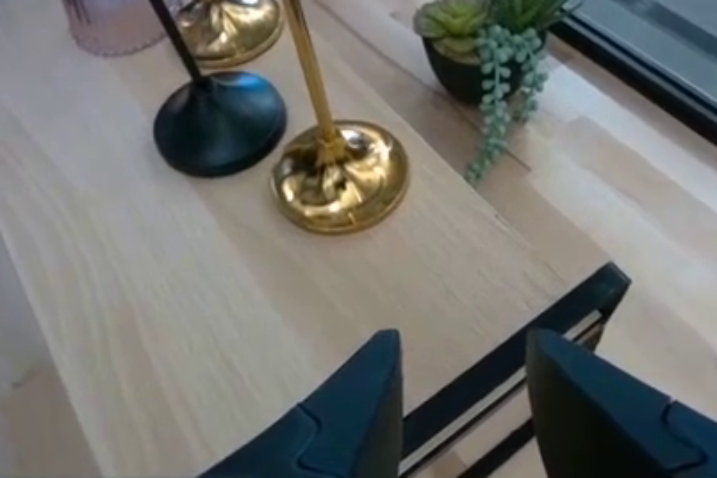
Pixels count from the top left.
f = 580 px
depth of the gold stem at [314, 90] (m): 0.234
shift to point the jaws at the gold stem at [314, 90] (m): 0.054 to the left, 0.038 up
